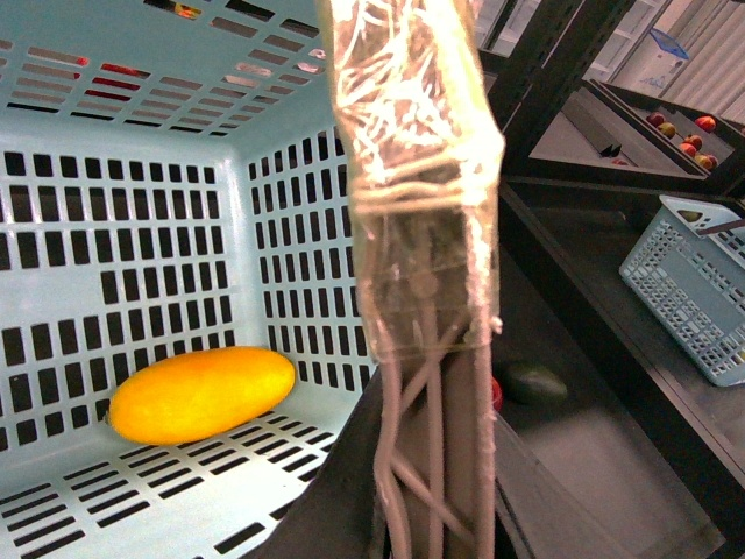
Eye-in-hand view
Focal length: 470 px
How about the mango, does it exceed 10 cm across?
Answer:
no
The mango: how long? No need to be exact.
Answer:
12 cm
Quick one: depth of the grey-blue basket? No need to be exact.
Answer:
97 cm
